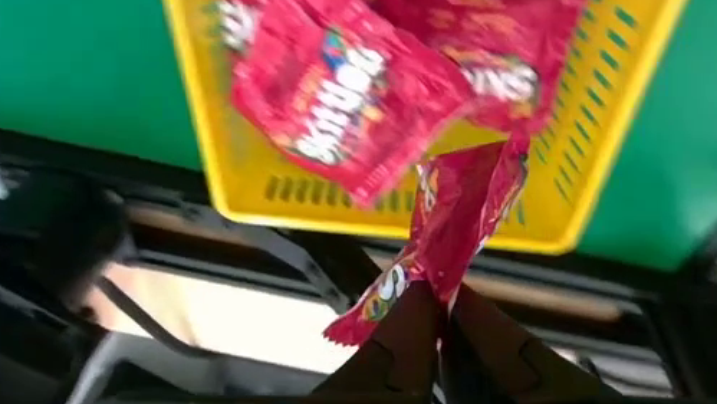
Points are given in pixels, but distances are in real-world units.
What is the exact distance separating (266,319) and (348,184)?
187 millimetres

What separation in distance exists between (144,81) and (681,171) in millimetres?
271

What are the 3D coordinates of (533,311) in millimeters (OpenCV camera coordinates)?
(111, 69, 288)

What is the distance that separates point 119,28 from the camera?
8.58 inches

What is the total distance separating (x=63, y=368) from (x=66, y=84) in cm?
14.1

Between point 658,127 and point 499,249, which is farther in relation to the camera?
point 499,249

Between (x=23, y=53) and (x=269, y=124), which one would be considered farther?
(x=23, y=53)

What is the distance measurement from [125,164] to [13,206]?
5.6 cm

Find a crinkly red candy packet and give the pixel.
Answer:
(449, 225)

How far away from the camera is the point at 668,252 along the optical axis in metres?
0.26

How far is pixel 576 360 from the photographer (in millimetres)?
295

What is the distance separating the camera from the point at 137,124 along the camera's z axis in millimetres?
252

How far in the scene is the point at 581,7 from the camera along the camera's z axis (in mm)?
166

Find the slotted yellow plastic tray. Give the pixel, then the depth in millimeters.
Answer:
(611, 122), 156 millimeters

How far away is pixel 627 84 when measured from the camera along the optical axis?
0.483 feet

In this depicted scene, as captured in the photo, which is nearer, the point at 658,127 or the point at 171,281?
the point at 658,127

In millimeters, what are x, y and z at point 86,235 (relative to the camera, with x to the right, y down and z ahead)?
(-140, 17, 242)

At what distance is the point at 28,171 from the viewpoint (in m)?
0.25

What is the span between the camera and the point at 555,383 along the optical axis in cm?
5.9
